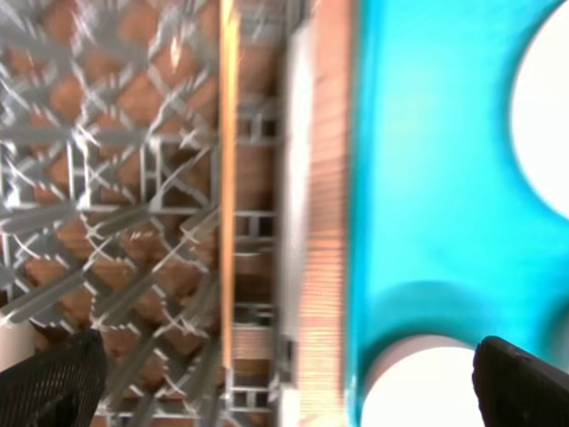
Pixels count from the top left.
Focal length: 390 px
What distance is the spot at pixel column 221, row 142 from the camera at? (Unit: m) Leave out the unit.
0.275
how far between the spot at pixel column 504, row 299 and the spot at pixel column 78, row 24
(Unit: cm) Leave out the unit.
38.1
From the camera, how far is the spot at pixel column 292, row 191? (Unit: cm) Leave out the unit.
19.4
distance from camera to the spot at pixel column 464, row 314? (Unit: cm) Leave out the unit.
31.1
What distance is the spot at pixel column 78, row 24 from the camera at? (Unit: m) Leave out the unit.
0.266
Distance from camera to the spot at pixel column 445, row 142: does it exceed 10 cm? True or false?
true
